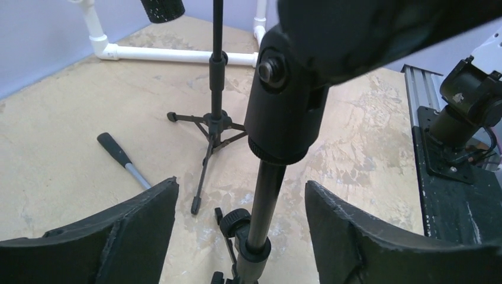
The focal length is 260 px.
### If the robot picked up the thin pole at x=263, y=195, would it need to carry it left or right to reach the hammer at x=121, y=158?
left

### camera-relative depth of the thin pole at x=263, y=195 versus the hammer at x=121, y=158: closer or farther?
closer

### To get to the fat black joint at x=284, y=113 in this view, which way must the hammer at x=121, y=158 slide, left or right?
right

